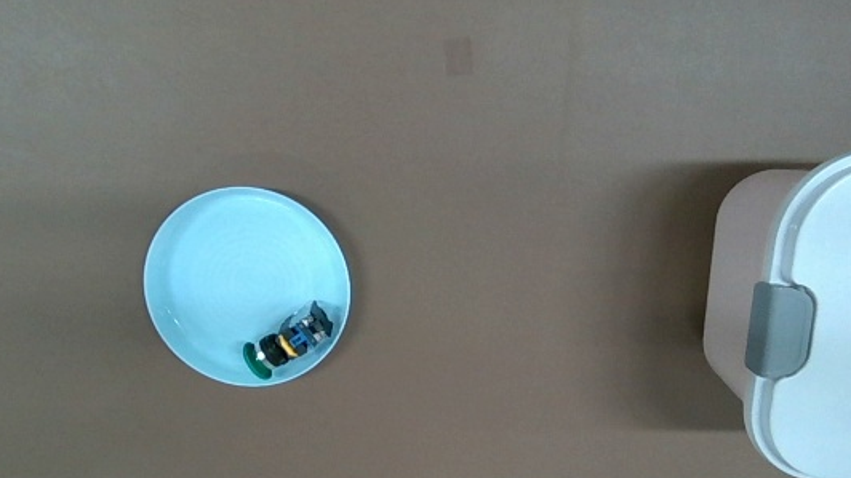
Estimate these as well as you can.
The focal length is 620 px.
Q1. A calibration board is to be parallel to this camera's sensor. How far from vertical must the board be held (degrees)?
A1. 80°

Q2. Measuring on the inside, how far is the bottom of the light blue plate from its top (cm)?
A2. 1.5 cm

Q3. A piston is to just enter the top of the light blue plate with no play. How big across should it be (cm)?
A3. 17.3 cm

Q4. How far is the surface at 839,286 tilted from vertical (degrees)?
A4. 89°

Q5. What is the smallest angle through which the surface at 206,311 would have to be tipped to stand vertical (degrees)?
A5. 88°

